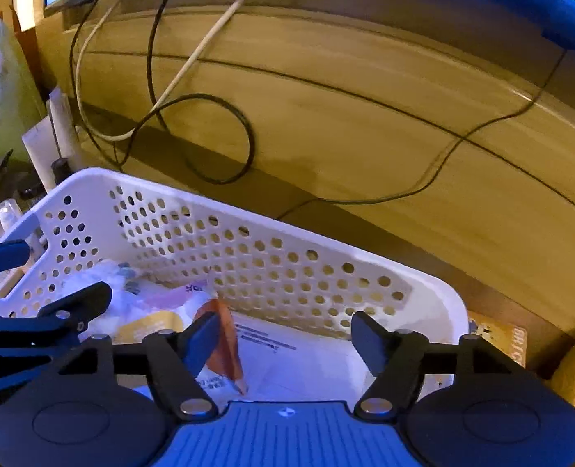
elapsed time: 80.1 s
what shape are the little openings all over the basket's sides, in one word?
round
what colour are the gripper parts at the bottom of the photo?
the gripper parts are black.
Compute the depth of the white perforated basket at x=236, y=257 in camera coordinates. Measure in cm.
21.3
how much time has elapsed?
80.1 s have elapsed.
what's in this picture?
a white plastic basket with some packets and paper inside sits against a wooden wall with loose cables, with black gripper parts in the foreground.
